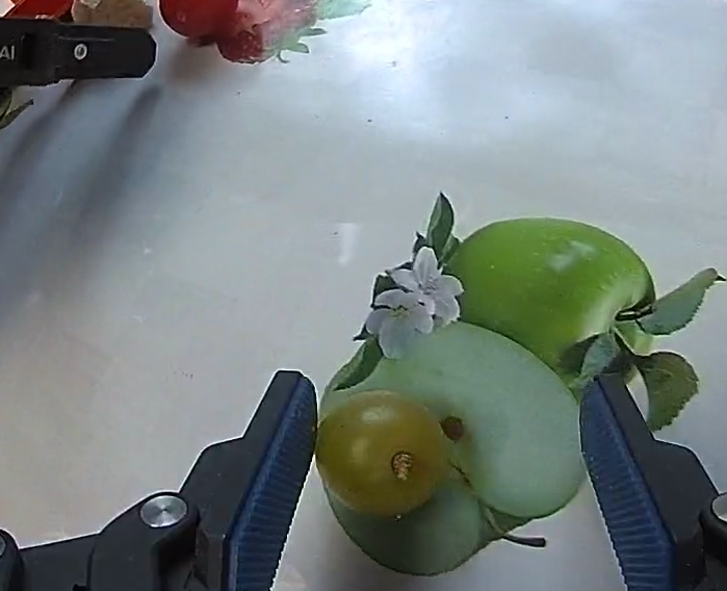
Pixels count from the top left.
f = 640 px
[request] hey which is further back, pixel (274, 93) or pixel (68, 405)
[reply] pixel (274, 93)
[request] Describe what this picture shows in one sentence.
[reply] A gripper with two open jaws is held over a pale surface printed with pictures of green apples and white blossoms, with a small round yellow-green fruit resting between the jaws.
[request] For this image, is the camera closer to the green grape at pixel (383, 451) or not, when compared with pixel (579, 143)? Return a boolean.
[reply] true
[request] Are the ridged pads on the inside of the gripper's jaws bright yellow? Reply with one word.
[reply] Blue
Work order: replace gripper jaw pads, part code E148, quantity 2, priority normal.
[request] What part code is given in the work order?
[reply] Part code E148
